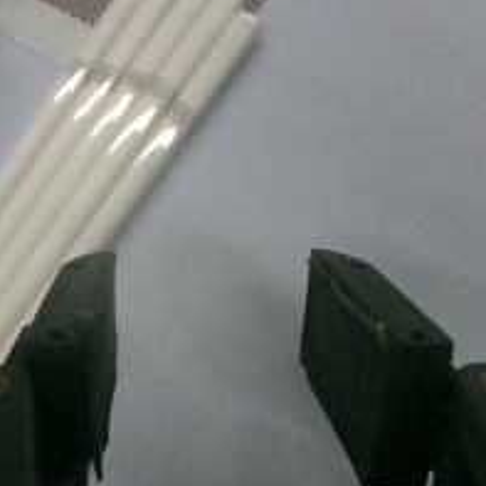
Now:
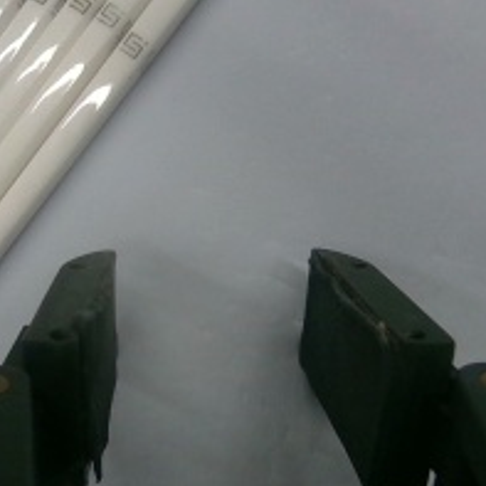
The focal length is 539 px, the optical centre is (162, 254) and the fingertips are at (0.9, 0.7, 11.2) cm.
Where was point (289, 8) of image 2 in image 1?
[320, 68]
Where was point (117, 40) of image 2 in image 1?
[166, 108]
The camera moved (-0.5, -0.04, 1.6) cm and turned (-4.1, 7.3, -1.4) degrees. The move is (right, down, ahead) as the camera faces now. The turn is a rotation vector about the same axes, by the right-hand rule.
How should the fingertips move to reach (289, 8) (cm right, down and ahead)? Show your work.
In image 1: (320, 68)
Lens distortion: small
Without the rotation = (320, 68) rotated by (4.1, -7.3, 1.4) degrees = (256, 33)
Disparity in x = 256 - 289 = -33 px
Pixels from centre = 256 - 162 = 94 px
Depth = (focal length · move right - pixels from centre · move ahead) / disparity = (539 · (-0.5) - 94 · 1.6) / (-33) = (-269.5 - 150.4) / (-33) = -419.9 / (-33) = 12.7 cm
Right of the camera = (x - centre x) · depth / focal length = (289 - 162) · 12.7 / 539 = 3.0 cm
Down from the camera = (y - centre y) · depth / focal length = (8 - 254) · 12.7 / 539 = -5.8 cm
From the fingertips = (right, down, depth) - fingertips = (3.0, -5.8, 12.7) - (0.9, 0.7, 11.2) = (2.1, -6.5, 1.5) cm
Between the fingers? no
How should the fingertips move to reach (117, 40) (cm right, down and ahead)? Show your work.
In image 1: (166, 108)
Lens distortion: small
Without the rotation = (166, 108) rotated by (4.1, -7.3, 1.4) degrees = (100, 64)
Disparity in y = 64 - 40 = 24 px
Pixels from centre = 64 - 254 = -190 px
Depth = (focal length · move down - pixels from centre · move ahead) / disparity = (539 · (-0.04) - (-190) · 1.6) / 24 = (-21.56 - (-304)) / 24 = 282.44 / 24 = 11.8 cm
Right of the camera = (x - centre x) · depth / focal length = (117 - 162) · 11.8 / 539 = -1.0 cm
Down from the camera = (y - centre y) · depth / focal length = (40 - 254) · 11.8 / 539 = -4.7 cm
From the fingertips = (right, down, depth) - fingertips = (-1.0, -4.7, 11.8) - (0.9, 0.7, 11.2) = (-1.9, -5.4, 0.6) cm
Between the fingers? no
